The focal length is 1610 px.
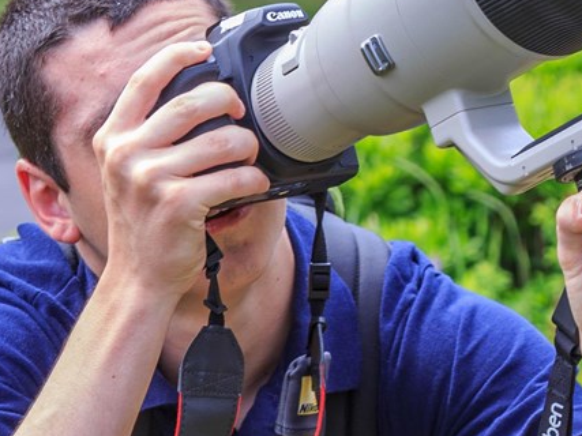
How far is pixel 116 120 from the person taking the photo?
1672mm

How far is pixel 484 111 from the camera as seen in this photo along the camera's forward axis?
163cm

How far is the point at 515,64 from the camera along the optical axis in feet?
5.24

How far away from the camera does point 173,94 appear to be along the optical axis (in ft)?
5.58

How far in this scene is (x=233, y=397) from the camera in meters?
1.76

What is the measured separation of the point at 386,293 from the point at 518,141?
511 millimetres

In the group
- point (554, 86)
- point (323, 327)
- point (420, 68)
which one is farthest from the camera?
point (554, 86)

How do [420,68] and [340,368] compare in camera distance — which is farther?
[340,368]

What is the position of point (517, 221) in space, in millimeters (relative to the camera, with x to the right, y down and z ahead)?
(577, 9, 4099)

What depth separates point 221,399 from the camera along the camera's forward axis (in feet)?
5.74

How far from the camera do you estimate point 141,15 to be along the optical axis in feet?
6.21

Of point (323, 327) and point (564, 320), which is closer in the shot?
point (564, 320)

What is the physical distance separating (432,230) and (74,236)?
1.82 m

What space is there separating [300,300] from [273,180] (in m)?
0.33

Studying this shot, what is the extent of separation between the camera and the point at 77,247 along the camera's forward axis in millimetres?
1976

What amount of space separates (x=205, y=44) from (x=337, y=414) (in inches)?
20.3

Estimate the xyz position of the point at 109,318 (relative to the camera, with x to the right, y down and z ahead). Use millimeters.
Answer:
(-183, 101, 1648)

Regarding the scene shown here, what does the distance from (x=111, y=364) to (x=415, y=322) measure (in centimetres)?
54

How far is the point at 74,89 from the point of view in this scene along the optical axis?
189 cm

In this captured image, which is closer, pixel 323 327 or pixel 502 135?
pixel 502 135

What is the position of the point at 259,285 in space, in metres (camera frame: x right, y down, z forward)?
(-0.04, 0.08, 2.00)

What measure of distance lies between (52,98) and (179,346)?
0.33 m

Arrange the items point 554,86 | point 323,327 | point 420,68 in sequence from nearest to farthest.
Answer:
point 420,68
point 323,327
point 554,86
